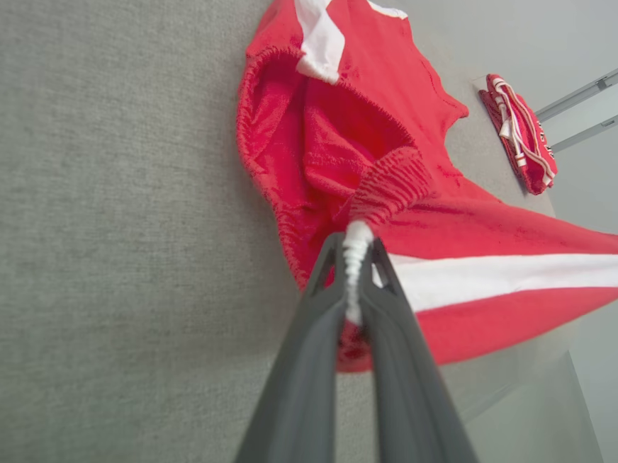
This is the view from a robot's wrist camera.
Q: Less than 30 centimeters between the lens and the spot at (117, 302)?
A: Yes.
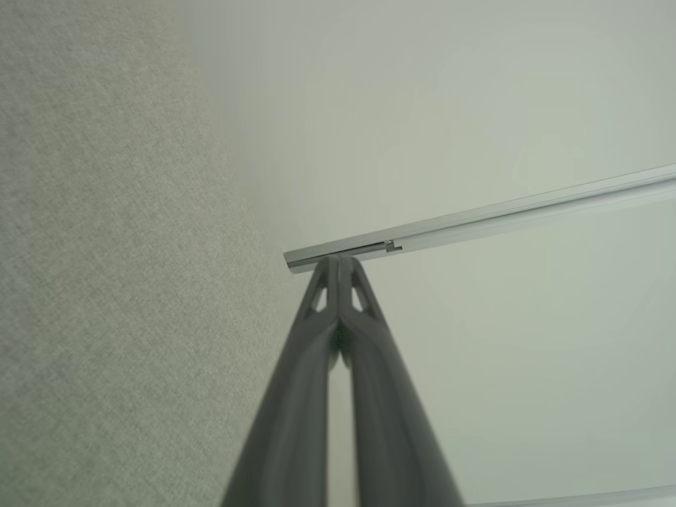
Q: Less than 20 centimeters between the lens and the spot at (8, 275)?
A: Yes.
